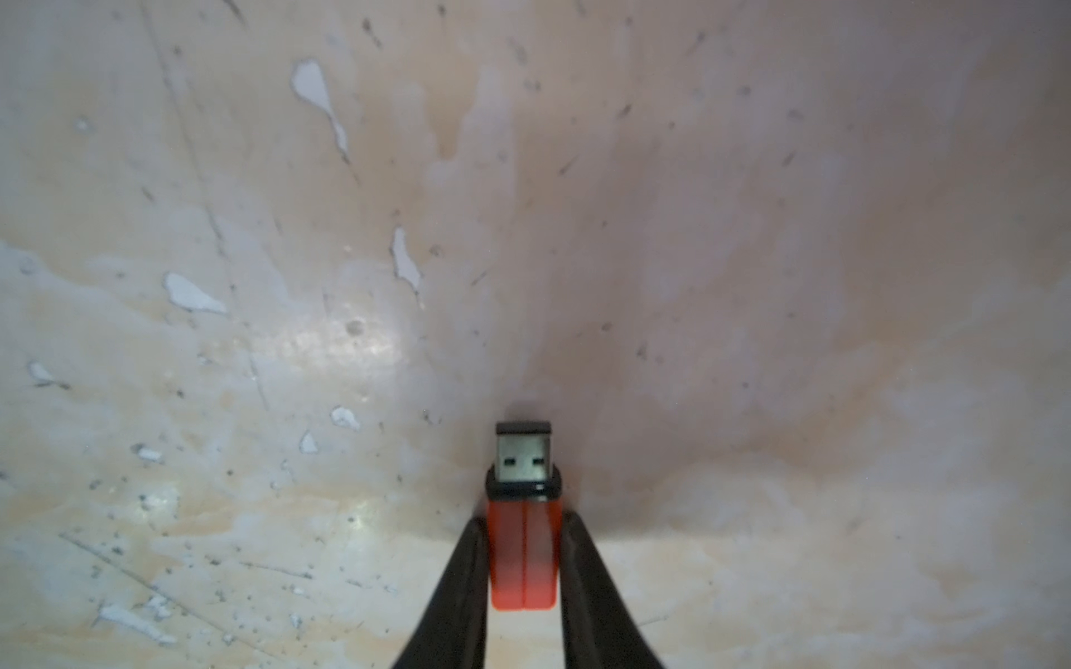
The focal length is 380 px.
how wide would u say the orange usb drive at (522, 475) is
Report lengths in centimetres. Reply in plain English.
To fit around the orange usb drive at (522, 475), the fingers should spread 1.7 centimetres.

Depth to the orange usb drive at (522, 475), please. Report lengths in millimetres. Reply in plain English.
The orange usb drive at (522, 475) lies at roughly 84 millimetres from the camera.

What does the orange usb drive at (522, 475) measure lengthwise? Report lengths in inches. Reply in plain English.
The estimate for the length of the orange usb drive at (522, 475) is 1.8 inches.

